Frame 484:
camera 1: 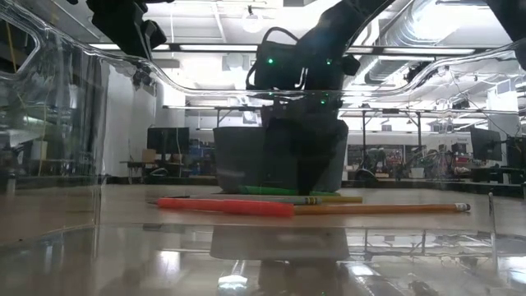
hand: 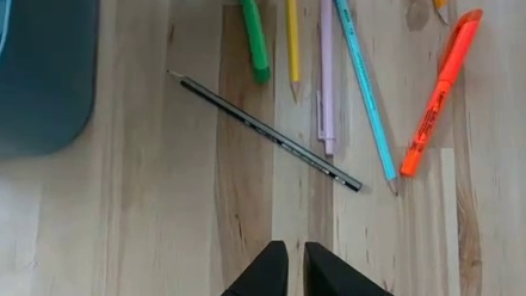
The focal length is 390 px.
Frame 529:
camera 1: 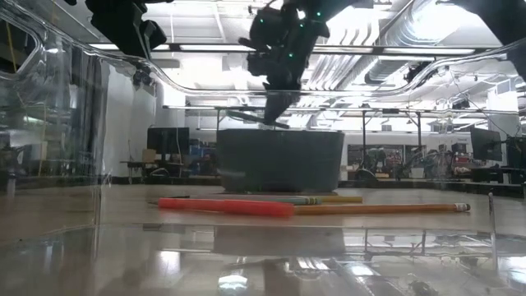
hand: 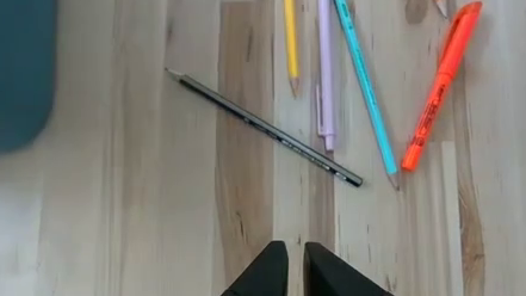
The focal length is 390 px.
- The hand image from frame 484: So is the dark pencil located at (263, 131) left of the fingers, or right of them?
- Left
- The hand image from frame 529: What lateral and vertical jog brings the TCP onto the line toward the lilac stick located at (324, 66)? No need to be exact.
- 3 cm right and 5 cm up
